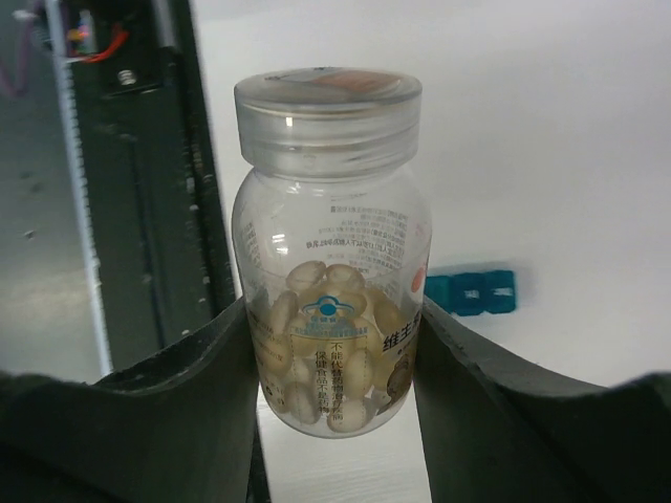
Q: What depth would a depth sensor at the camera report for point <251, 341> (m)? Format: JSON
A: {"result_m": 0.118}
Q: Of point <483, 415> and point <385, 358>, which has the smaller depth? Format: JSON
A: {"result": "point <483, 415>"}
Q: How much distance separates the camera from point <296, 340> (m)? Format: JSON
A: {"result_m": 0.102}
